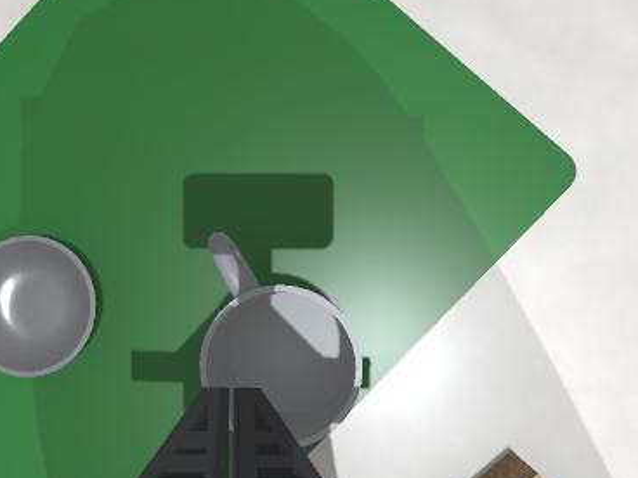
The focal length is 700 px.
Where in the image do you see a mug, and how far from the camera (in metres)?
[281, 348], 0.393 metres

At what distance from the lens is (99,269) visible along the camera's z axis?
402 millimetres

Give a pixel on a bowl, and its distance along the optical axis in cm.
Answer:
(28, 305), 39.7 cm

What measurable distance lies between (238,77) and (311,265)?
0.119m

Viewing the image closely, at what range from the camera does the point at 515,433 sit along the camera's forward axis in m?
0.394

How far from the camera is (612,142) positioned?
0.406 meters

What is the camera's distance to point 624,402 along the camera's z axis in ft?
1.295

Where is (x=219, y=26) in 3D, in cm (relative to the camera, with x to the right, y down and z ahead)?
(-5.9, -12.6, 41.2)

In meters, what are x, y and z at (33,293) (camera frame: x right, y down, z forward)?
(-0.169, 0.032, 0.397)

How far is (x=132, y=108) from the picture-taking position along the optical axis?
40.9cm

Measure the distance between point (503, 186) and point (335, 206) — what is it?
0.093m

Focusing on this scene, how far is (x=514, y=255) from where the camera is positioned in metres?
0.402

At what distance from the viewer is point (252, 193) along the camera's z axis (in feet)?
1.326

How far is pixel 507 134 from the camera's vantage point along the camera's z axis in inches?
15.93

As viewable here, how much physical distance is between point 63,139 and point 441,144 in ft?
0.728
